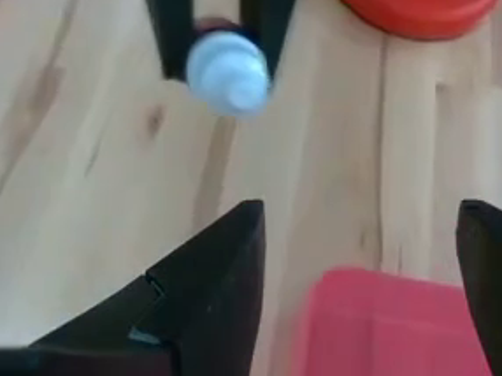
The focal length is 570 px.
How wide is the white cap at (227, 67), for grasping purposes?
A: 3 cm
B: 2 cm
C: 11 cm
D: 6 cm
B: 2 cm

